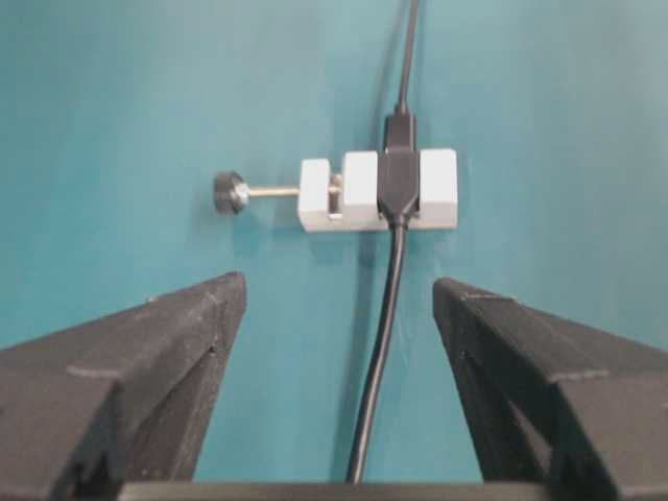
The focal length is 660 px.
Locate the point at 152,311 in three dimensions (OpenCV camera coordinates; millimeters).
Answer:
(-28, 11, 109)

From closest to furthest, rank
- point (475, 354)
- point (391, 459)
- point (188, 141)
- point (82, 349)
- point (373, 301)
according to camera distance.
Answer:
point (82, 349)
point (475, 354)
point (391, 459)
point (373, 301)
point (188, 141)

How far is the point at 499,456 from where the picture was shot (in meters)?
0.114

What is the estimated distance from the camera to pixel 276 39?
13.62 inches

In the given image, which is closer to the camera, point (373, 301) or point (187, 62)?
point (373, 301)

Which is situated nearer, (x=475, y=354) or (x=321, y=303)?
(x=475, y=354)

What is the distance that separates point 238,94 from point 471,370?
0.786 feet

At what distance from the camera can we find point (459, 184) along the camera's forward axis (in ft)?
0.948

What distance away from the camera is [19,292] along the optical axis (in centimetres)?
29.4

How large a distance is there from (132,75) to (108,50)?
2.7 centimetres

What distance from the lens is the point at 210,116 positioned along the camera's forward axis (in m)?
0.327

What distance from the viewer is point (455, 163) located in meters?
0.269

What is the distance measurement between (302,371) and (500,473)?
15.1 centimetres

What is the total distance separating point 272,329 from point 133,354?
0.183 meters

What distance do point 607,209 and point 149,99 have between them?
0.734 feet

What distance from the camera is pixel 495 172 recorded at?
0.289 m

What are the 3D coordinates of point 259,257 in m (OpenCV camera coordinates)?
(-0.027, 0.004, 0.285)

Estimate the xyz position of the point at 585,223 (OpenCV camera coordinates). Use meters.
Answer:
(0.107, -0.010, 0.271)

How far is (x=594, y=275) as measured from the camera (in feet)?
0.855

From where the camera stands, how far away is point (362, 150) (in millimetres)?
304

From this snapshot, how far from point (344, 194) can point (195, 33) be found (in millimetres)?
151

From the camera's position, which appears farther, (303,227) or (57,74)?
(57,74)

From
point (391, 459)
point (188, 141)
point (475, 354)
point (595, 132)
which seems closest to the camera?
point (475, 354)
